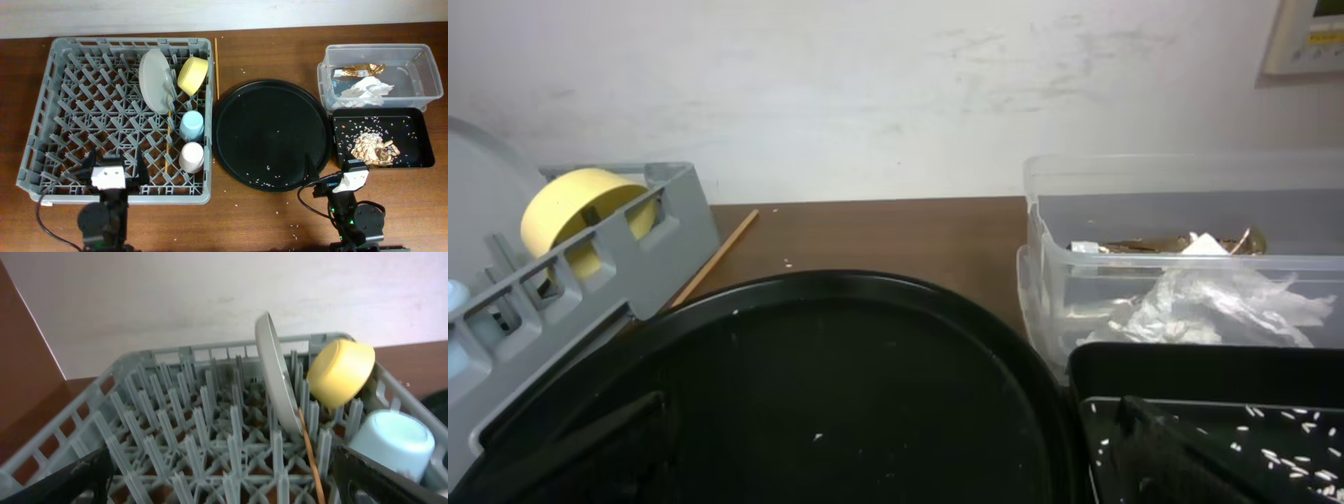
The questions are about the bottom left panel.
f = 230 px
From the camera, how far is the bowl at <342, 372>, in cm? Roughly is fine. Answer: Approximately 33 cm
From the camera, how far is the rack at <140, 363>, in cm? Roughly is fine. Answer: Approximately 54 cm
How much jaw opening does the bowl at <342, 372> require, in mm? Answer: Approximately 107 mm
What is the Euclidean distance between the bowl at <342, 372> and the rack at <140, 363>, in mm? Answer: Approximately 424 mm
